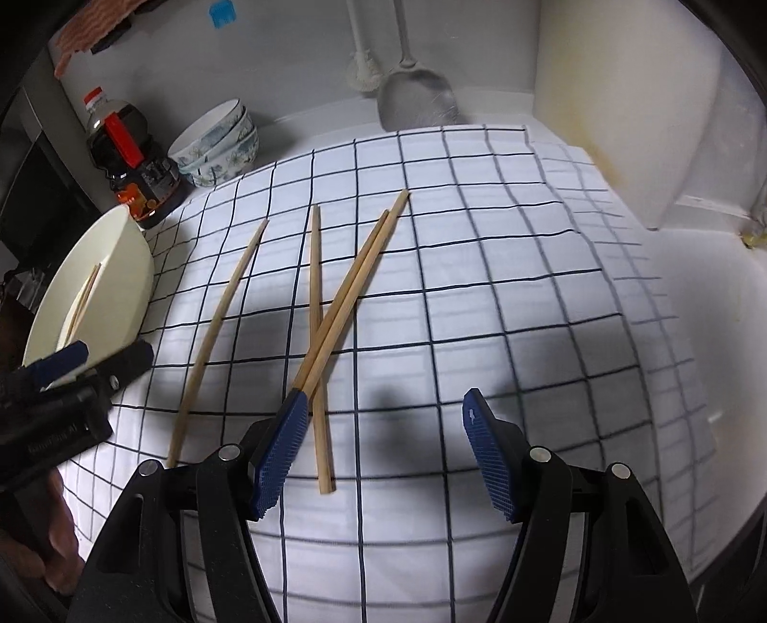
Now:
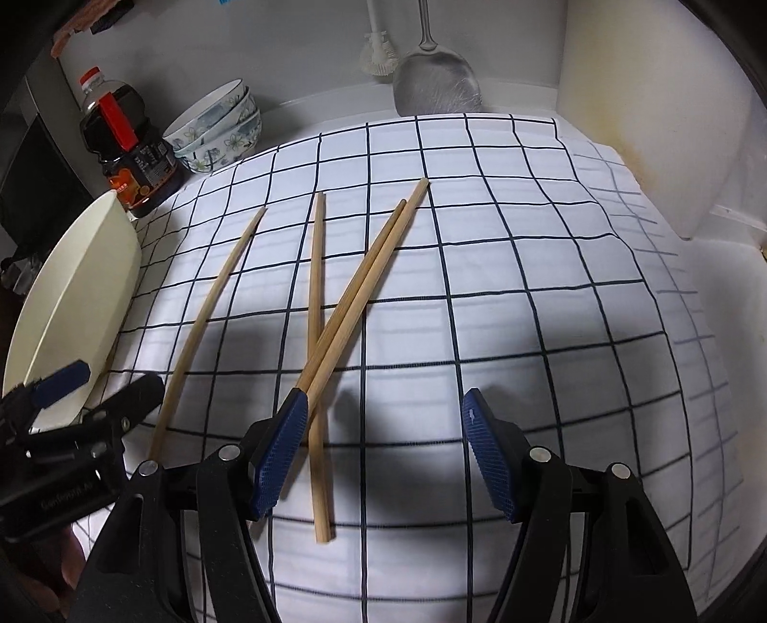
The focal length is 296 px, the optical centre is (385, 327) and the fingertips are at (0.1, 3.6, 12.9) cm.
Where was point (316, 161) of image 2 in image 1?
[310, 176]
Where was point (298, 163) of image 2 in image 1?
[295, 178]
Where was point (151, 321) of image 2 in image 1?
[169, 322]
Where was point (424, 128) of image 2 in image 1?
[405, 142]
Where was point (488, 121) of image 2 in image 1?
[463, 132]
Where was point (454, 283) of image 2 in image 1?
[429, 279]
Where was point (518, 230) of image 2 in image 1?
[486, 231]
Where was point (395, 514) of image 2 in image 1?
[385, 468]
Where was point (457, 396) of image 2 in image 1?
[431, 370]
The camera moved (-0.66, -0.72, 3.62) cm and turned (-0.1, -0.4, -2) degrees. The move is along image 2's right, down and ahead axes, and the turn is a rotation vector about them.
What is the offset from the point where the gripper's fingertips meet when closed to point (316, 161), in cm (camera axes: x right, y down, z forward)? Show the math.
Match in image 1: (310, 176)
Lens distortion: too large to triangulate
Depth ~ 23.7 cm
Right of the camera ~ -6.4 cm
Down from the camera ~ -15.3 cm
From the fingertips = (right, down, depth) - fingertips = (-6.4, -15.3, 23.7) - (0.1, 3.6, 12.9) = (-6.5, -18.9, 10.8) cm
If I closed now, would that point be between the fingertips? no
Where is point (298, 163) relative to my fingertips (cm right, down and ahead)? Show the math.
Match in image 1: (295, 178)
Lens distortion: too large to triangulate
Depth ~ 23.9 cm
Right of the camera ~ -8.1 cm
Down from the camera ~ -15.5 cm
From the fingertips = (right, down, depth) - fingertips = (-8.1, -15.5, 23.9) - (0.1, 3.6, 12.9) = (-8.2, -19.1, 11.0) cm
If I closed now, would that point be between the fingertips? no
